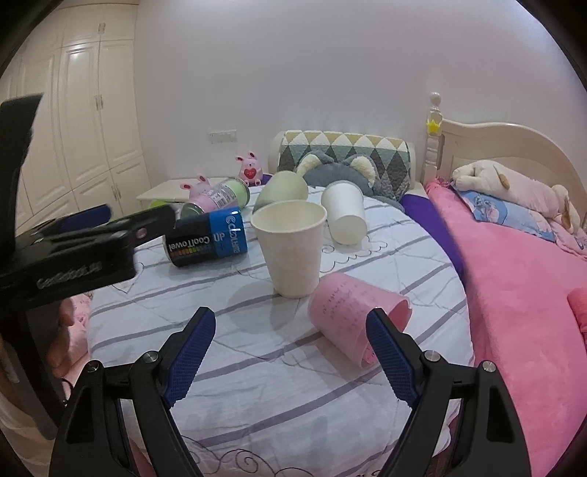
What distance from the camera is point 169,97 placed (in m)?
1.247

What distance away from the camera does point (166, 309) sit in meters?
0.225

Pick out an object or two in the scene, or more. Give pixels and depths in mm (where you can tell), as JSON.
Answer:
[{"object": "paper cup", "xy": [292, 250], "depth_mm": 198}, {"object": "green cup", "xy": [284, 189], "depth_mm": 353}, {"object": "pink cup", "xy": [354, 312], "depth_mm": 154}, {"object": "round counter", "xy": [257, 367], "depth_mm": 171}, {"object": "pink-labelled can", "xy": [217, 200], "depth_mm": 347}, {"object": "pink bed", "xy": [521, 294]}]

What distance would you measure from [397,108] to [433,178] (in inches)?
16.55

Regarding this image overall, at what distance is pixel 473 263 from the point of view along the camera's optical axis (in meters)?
0.491

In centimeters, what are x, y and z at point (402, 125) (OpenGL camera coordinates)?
(59.8, 66.4, -95.4)

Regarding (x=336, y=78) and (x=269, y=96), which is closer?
(x=336, y=78)

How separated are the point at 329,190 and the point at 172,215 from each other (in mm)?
263

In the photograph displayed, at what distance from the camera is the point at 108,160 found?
4.282 feet

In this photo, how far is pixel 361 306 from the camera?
0.504 feet

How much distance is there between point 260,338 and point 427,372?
159mm

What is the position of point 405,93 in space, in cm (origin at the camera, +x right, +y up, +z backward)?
(59.9, 81.4, -84.3)

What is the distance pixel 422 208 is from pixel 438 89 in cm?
71.6

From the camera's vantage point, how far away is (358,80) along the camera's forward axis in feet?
2.934

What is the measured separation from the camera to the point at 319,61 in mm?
888

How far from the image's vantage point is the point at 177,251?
26.5 centimetres

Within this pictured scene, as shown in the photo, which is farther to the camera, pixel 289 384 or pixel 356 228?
pixel 356 228

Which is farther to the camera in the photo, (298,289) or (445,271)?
(445,271)
